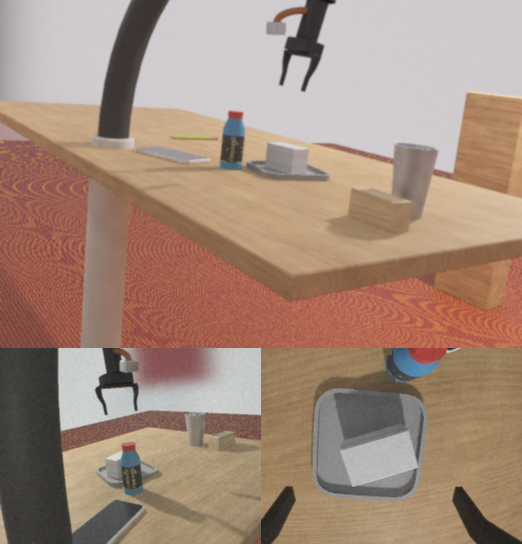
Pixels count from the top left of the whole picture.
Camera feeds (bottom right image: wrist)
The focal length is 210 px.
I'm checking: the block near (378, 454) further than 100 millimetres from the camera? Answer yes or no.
Yes
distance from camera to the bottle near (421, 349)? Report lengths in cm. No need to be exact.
About 14 centimetres
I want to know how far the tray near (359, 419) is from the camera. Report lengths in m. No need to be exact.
About 0.25 metres
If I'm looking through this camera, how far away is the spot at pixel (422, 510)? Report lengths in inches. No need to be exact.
About 12 inches
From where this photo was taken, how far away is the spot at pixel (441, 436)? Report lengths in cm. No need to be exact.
About 27 centimetres
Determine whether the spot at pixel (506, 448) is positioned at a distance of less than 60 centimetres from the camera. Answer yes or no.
Yes
